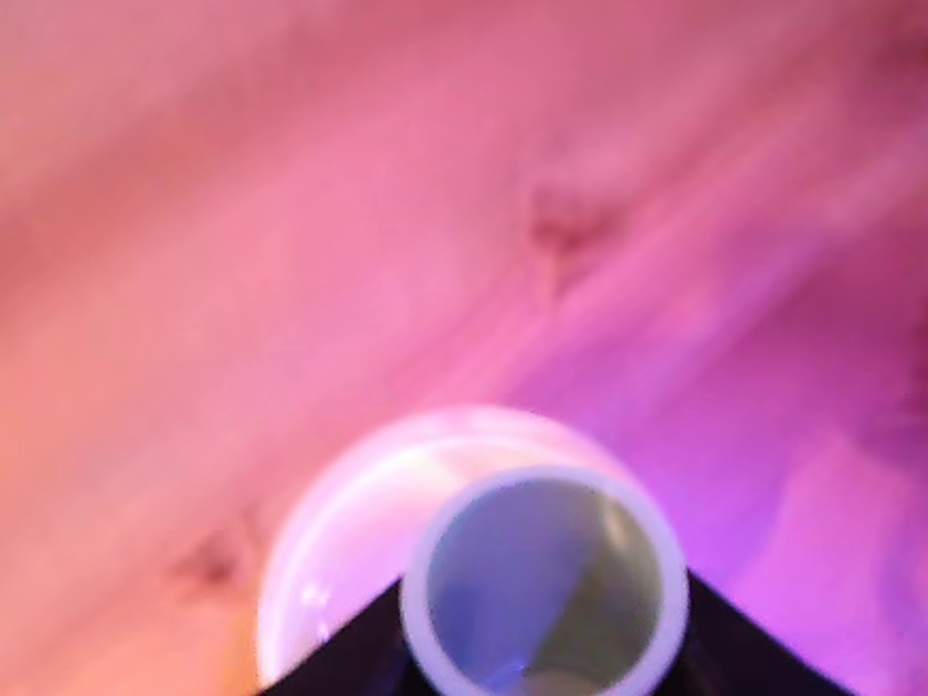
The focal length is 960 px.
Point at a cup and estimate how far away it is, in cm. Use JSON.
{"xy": [545, 588], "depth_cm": 12.3}
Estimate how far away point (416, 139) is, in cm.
32.0
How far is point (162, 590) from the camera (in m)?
0.263
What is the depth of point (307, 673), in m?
0.094
